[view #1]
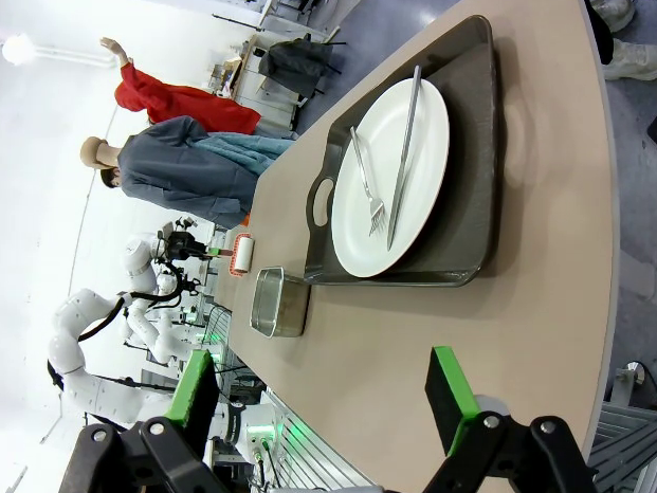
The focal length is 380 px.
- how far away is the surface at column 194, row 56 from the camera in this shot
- 168.9 inches.
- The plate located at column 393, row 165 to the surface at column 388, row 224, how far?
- 3.2 inches.
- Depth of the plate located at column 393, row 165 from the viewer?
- 18.4 inches.
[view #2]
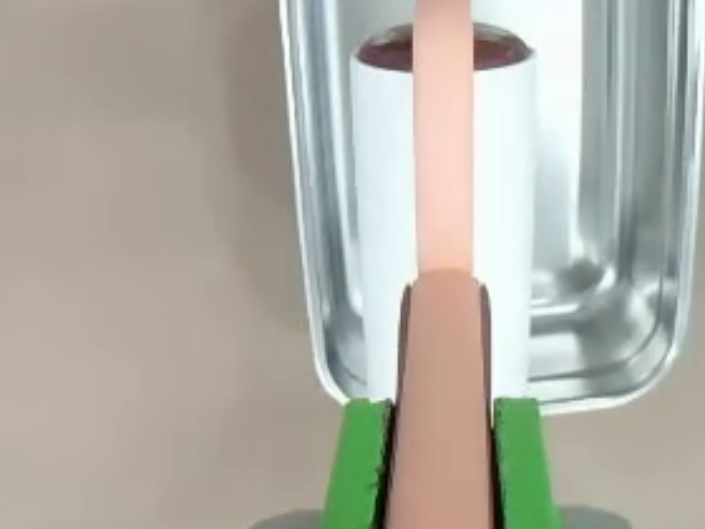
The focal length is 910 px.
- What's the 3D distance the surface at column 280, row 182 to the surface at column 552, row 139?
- 4.0 inches.
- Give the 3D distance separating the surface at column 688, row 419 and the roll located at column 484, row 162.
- 9.3 inches.
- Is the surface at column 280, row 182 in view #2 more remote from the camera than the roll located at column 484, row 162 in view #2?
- Yes.
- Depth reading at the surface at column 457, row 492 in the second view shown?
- 5.3 inches.
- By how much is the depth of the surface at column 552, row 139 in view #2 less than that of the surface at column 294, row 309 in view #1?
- 12.2 inches.
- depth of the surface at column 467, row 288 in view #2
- 7.1 inches.
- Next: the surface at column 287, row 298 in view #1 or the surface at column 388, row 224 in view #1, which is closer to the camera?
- The surface at column 388, row 224 in view #1.
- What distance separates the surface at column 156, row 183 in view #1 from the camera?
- 67.5 inches.
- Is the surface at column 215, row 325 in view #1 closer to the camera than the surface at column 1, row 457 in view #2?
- No.
